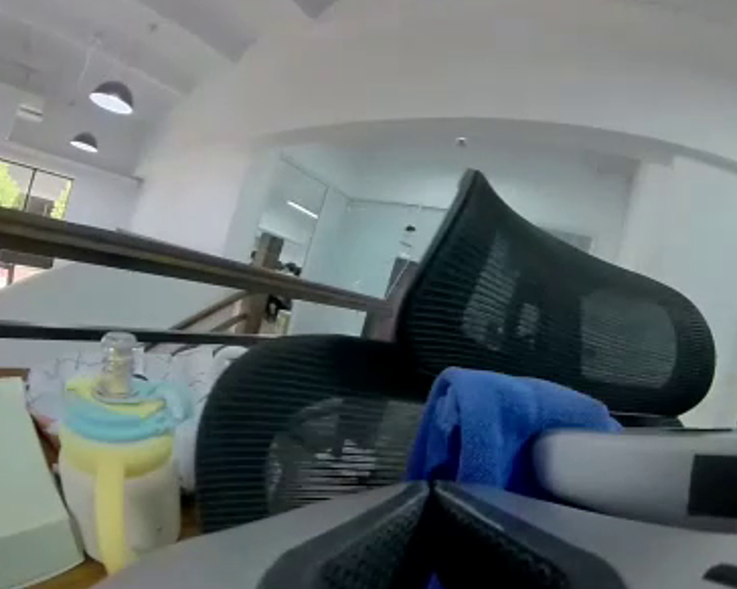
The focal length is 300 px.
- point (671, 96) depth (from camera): 3.1 ft
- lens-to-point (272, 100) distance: 9.2 ft
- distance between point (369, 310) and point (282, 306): 10.0 ft
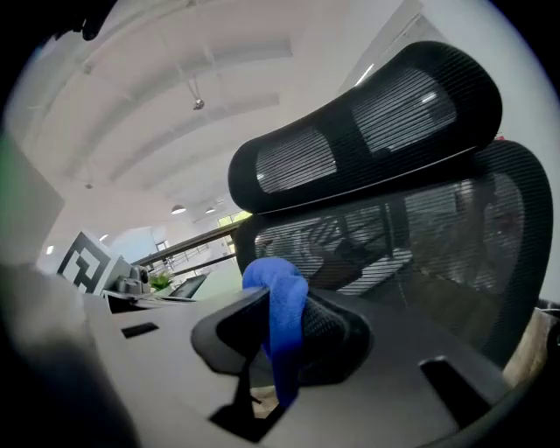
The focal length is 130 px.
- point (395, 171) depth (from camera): 0.4 ft
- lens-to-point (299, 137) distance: 0.6 ft
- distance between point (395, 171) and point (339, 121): 0.3 ft
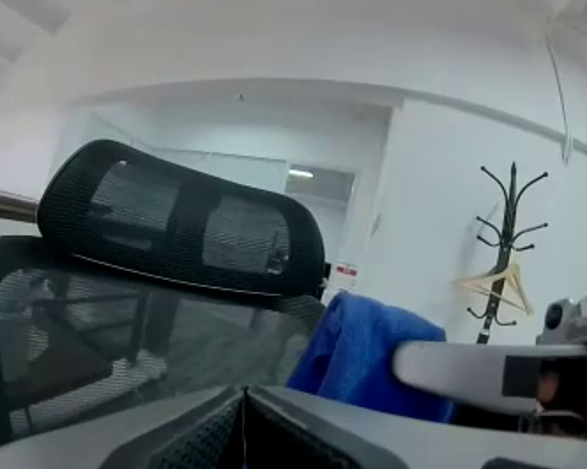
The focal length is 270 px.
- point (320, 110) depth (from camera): 11.4 ft
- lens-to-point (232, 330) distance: 1.2 ft
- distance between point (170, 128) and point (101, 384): 14.6 ft
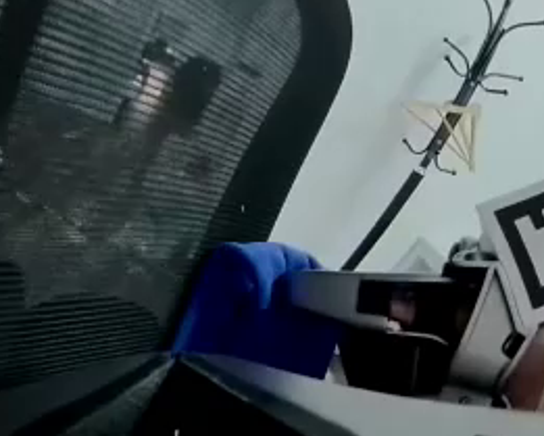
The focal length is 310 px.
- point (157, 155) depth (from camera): 0.6 ft
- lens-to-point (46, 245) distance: 0.5 ft
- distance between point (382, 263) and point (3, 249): 5.1 ft
